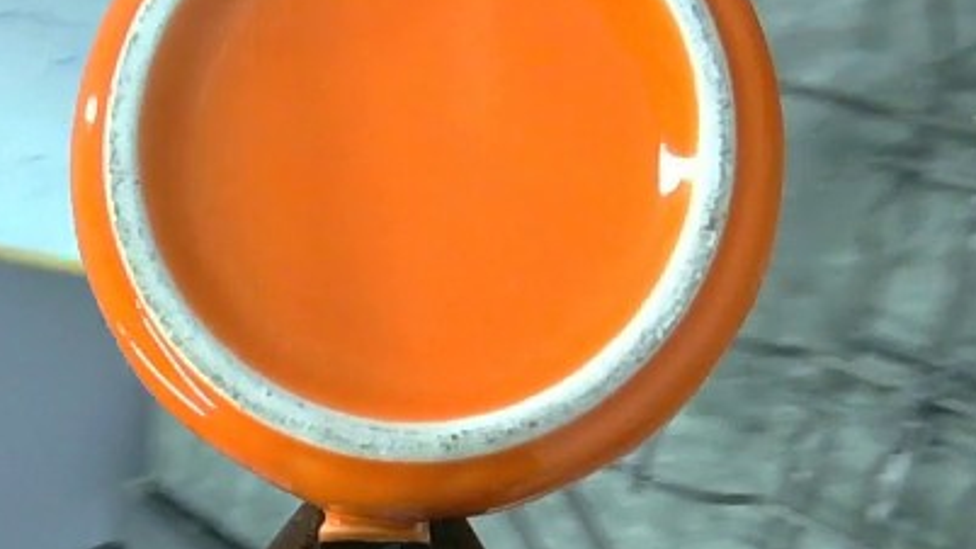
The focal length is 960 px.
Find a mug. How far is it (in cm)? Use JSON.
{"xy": [421, 151], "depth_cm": 10.7}
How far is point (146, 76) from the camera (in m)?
0.105
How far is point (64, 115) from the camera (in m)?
0.559
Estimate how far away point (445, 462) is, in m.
0.107
